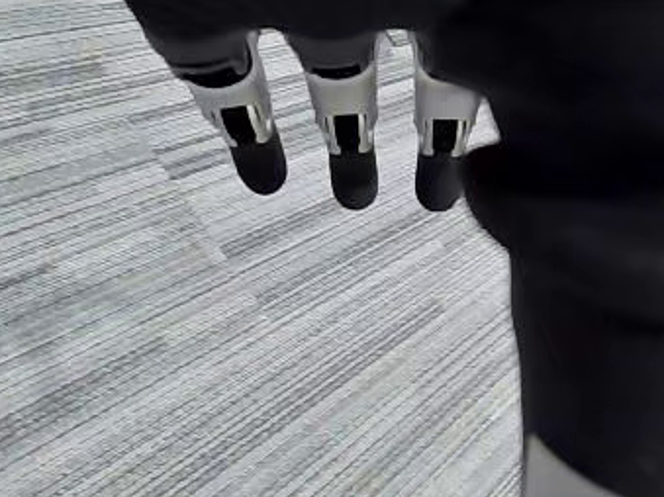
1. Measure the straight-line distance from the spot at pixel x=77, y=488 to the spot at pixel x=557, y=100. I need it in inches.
About 22in.
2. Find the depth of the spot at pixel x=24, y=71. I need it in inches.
About 27in.
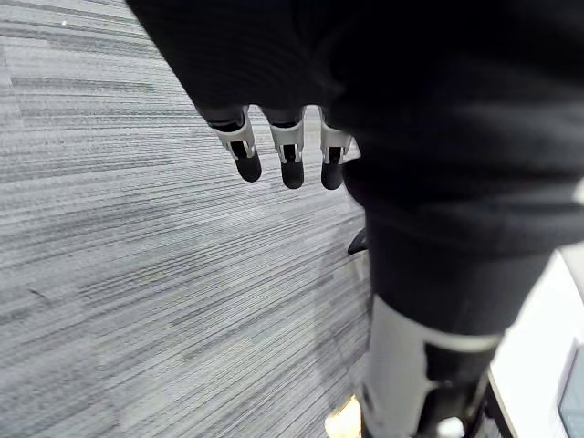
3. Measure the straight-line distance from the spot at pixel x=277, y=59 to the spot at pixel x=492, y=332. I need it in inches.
About 3in.
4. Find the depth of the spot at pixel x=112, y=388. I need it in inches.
About 15in.
